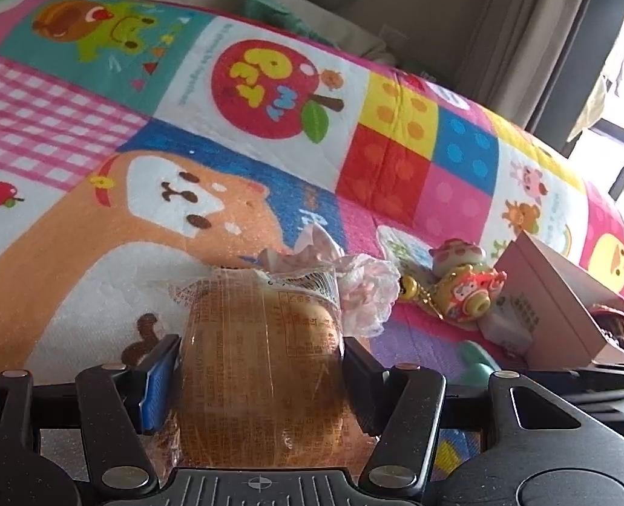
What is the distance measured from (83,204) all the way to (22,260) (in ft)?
0.228

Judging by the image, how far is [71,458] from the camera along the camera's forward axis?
11.6 cm

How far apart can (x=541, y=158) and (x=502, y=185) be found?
124mm

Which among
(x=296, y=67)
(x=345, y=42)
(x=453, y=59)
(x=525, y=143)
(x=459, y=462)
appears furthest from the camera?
(x=453, y=59)

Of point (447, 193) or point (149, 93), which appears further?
point (447, 193)

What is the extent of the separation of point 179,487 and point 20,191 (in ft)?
0.764

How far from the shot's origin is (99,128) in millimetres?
348

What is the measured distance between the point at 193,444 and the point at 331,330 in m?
0.050

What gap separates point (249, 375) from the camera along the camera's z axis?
114mm

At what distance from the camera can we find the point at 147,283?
0.687ft

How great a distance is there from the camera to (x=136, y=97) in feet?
1.326

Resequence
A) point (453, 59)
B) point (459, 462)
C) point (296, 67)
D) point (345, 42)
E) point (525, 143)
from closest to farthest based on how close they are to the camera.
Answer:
point (459, 462)
point (296, 67)
point (525, 143)
point (345, 42)
point (453, 59)

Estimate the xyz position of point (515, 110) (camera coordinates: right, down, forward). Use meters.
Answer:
(0.456, -0.305, 0.895)

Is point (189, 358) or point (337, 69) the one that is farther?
point (337, 69)

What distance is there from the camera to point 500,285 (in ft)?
1.111

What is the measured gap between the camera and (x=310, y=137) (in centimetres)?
46.5

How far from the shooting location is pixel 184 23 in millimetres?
451

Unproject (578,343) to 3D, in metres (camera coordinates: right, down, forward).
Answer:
(0.204, 0.069, 0.295)

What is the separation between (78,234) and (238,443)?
6.29 inches

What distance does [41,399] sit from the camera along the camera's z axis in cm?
7.8

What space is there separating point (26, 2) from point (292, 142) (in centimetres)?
36.2

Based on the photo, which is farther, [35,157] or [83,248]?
[35,157]

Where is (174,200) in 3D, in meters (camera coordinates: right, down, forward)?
(-0.091, -0.035, 0.292)
